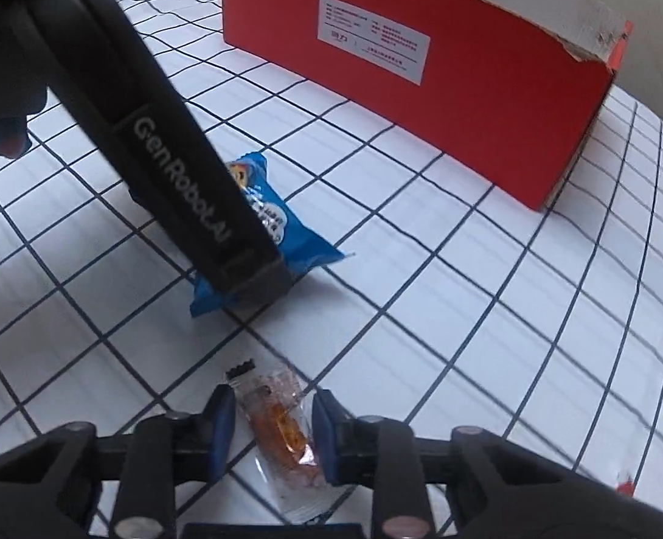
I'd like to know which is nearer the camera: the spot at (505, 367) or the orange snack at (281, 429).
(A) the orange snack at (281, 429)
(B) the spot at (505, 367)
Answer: (A)
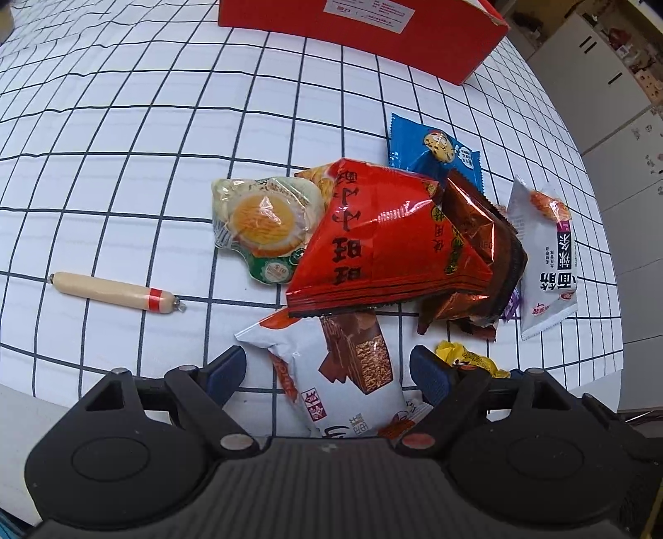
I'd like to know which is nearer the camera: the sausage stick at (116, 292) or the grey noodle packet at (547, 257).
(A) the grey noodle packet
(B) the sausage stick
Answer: (B)
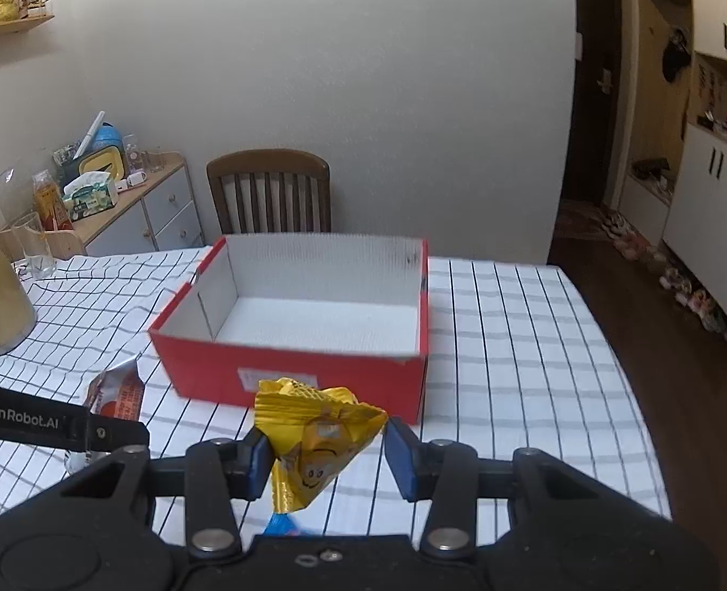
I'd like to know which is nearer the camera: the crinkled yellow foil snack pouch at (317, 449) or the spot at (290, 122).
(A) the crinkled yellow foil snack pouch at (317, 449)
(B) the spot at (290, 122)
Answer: (A)
